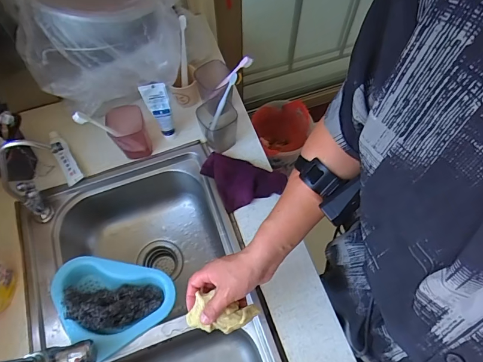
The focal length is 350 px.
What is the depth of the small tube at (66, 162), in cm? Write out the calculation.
Endpoints: (51, 131), (77, 182)
Actual size ~ 12.7 cm
Size in pixels = sqrt((77 - 51)**2 + (182 - 131)**2) = 57 px
Depth = focal length * actual size / size in pixels = 350 * 12.7 / 57 = 78.0 cm
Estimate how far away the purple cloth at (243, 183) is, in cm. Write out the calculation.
Endpoints: (201, 167), (282, 193)
Actual size ~ 17.7 cm
Size in pixels = sqrt((282 - 201)**2 + (193 - 167)**2) = 85 px
Depth = focal length * actual size / size in pixels = 350 * 17.7 / 85 = 72.9 cm
